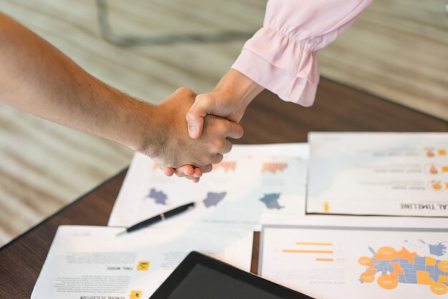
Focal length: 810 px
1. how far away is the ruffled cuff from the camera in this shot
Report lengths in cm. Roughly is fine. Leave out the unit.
123
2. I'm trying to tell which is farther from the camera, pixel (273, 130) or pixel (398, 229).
pixel (273, 130)
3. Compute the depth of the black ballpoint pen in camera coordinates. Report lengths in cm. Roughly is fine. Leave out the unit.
122
